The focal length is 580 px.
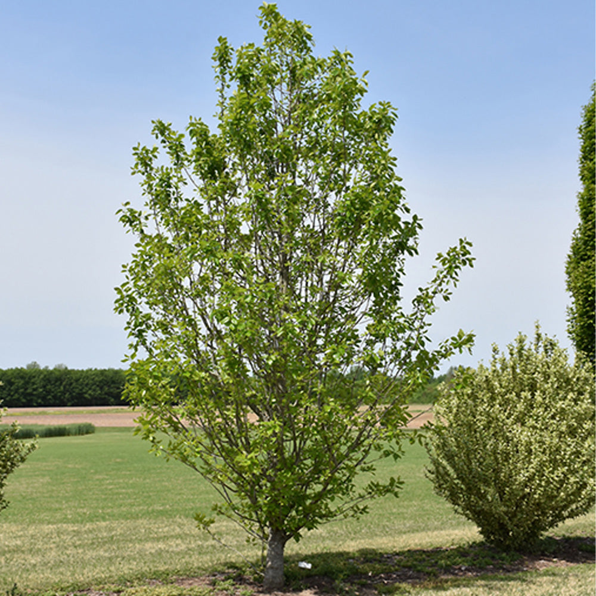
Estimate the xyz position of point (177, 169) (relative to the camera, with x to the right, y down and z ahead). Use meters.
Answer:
(-1.53, -1.63, 7.39)

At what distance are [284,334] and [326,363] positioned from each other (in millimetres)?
594

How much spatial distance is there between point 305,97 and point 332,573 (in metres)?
6.00

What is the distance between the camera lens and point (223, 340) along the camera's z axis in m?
6.71

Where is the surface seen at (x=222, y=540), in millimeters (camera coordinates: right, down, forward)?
(-1285, 4108, 9844)

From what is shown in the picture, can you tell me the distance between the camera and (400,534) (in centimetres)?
1016

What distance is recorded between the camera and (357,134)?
7.08m

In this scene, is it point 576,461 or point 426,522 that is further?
point 426,522

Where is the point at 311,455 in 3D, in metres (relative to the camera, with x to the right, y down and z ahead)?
(0.15, 1.77, 6.54)

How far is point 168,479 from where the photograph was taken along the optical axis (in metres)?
18.5

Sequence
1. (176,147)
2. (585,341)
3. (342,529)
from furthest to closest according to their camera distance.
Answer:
(585,341) > (342,529) > (176,147)

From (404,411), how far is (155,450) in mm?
2877

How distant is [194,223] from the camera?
6.97 meters

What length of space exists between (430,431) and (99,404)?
6151 cm

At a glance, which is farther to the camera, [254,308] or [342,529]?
[342,529]

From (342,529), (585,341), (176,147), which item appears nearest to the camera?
(176,147)

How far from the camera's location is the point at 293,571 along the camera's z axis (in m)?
7.27

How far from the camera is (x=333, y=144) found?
7098 mm

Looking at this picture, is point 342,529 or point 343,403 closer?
point 343,403

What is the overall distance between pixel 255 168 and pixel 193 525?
7427 millimetres

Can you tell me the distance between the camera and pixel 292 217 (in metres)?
6.58

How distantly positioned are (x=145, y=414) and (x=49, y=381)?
6090 cm

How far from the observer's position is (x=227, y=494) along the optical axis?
700cm
